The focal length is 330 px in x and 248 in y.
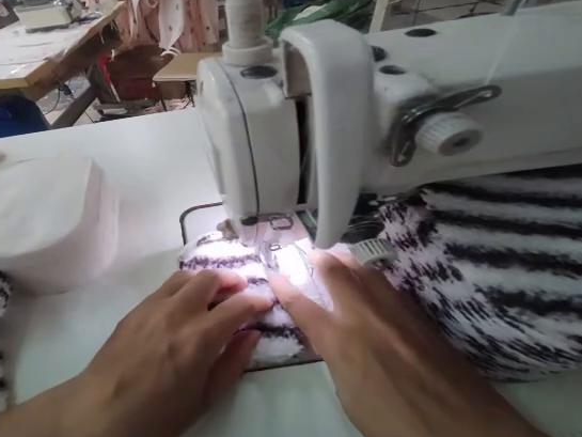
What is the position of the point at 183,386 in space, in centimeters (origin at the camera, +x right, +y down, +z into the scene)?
(-5.5, 11.0, 18.1)

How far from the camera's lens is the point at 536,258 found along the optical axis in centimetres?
18.3

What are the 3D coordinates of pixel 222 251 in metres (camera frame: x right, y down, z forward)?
(-0.056, 0.036, 0.279)

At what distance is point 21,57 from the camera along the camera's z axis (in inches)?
29.64

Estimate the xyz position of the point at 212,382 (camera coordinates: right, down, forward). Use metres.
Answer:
(-0.045, 0.116, 0.200)

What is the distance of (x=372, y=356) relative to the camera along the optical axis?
0.634 feet

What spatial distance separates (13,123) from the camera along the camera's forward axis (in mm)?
936

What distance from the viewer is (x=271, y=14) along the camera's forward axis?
100.44 inches

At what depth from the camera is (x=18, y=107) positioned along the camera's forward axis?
92.0 cm

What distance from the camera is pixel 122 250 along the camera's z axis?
0.29m

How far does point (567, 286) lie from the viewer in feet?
0.58

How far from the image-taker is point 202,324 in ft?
0.64
